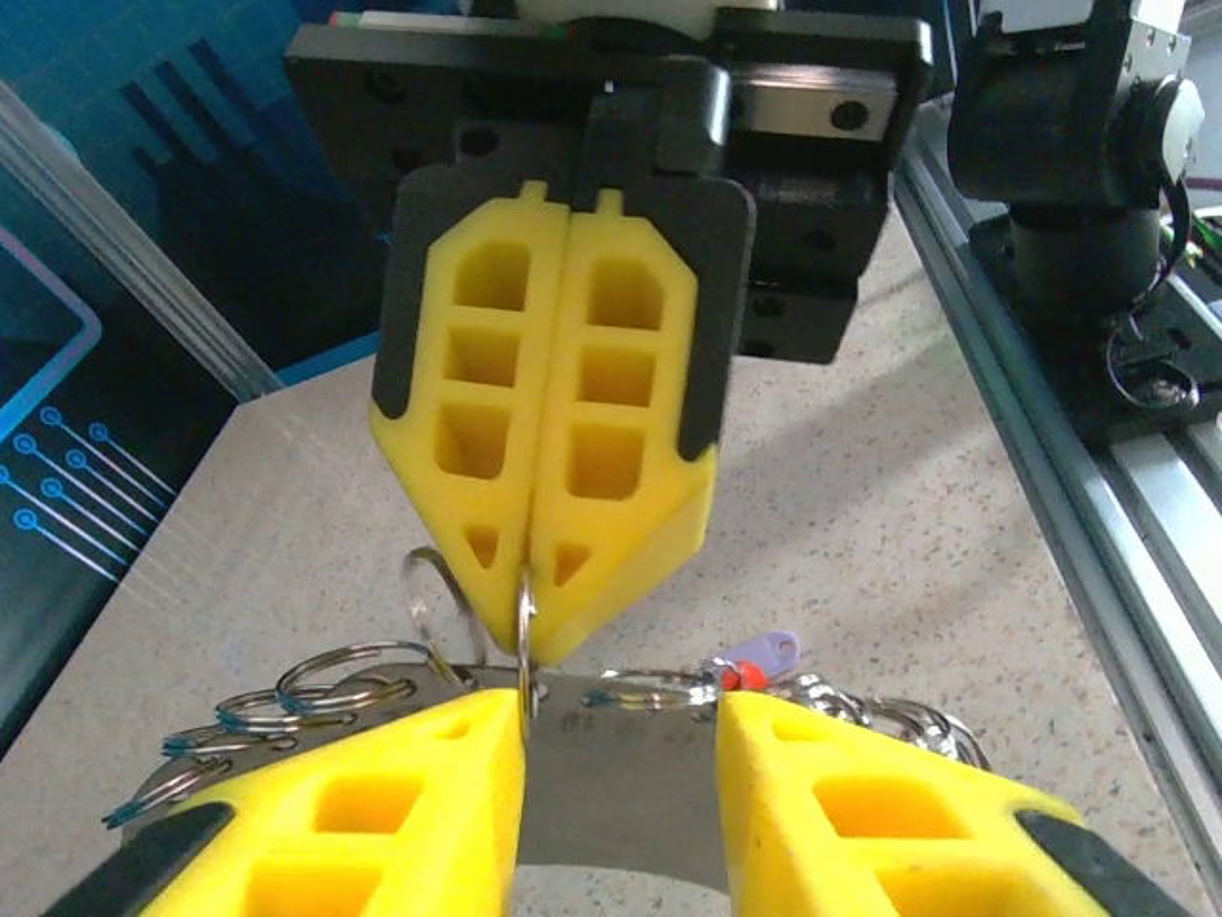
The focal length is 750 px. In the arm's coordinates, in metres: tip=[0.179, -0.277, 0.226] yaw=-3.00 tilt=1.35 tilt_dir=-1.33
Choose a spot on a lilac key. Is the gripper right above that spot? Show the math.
Lilac key: pixel (774, 650)
Going straight down, the gripper lands: below the picture
Offset right in the picture ≈ -0.022 m
Offset up in the picture ≈ 0.151 m
Picture right, in the arm's axes = (cos(yaw), sin(yaw)) = (cos(-3.00), sin(-3.00)) = (-0.990, -0.141)
Picture up, in the arm's axes = (-sin(yaw), cos(yaw)) = (0.141, -0.990)
Move = offset right * picture right + offset up * picture up = -0.022 * (-0.990, -0.141) + 0.151 * (0.141, -0.990) = (0.043, -0.146) m
Goal = tip + move = (0.179, -0.277) + (0.043, -0.146) = (0.222, -0.423) m
Length of the move = sqrt(0.043^2 + (-0.146)^2) = 0.152 m
Lined up (within 0.02 m)? 0.152 >= 0.02, so no
